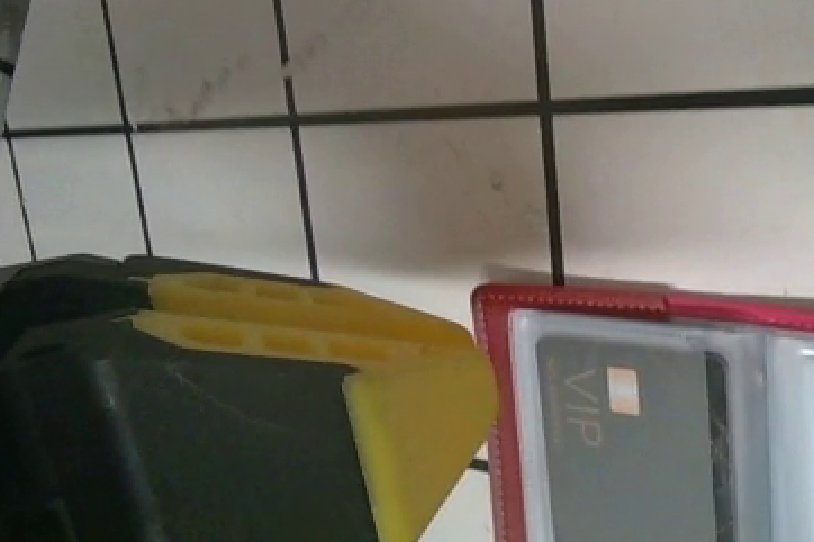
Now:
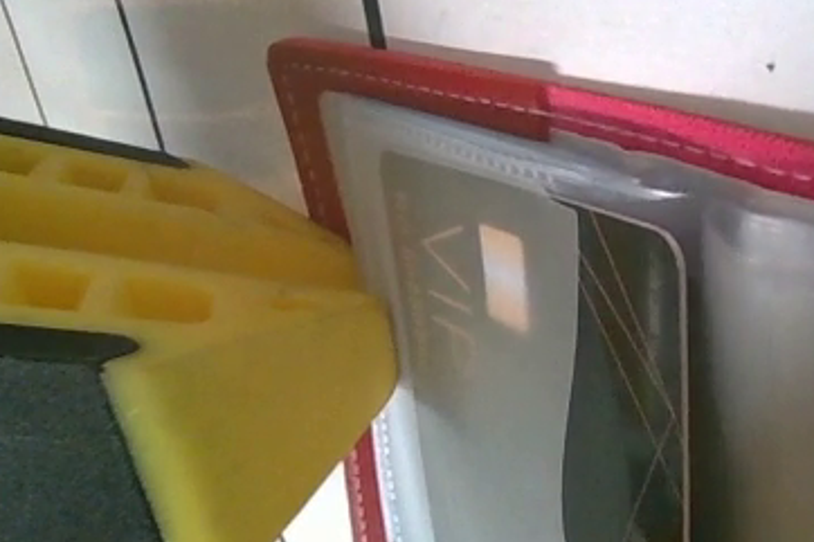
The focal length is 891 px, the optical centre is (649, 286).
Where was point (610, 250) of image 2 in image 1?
[709, 363]
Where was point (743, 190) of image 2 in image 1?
[772, 331]
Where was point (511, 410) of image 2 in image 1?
[642, 459]
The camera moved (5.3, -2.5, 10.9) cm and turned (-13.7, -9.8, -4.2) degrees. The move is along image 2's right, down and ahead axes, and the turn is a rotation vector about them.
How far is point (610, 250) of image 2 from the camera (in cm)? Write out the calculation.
In image 1: (709, 363)
Lens distortion: small
With the camera's turn undone = (709, 363) rotated by (13.7, 9.8, 4.2) degrees = (869, 158)
Shift in x = 869 - 610 = 259 px
Pixels from centre = 869 - 649 = 220 px
Depth = (focal length × move right - pixels from centre × move ahead) / shift = (891 × 5.3 - 220 × 10.9) / 259 = (4722.3 - 2398) / 259 = 2324.3 / 259 = 9.0 cm
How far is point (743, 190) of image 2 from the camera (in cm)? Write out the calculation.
In image 1: (772, 331)
Lens distortion: small
With the camera's turn undone = (772, 331) rotated by (13.7, 9.8, 4.2) degrees = (941, 128)
Shift in x = 941 - 743 = 198 px
Pixels from centre = 941 - 649 = 292 px
Depth = (focal length × move right - pixels from centre × move ahead) / shift = (891 × 5.3 - 292 × 10.9) / 198 = (4722.3 - 3182.8) / 198 = 1539.5 / 198 = 7.8 cm
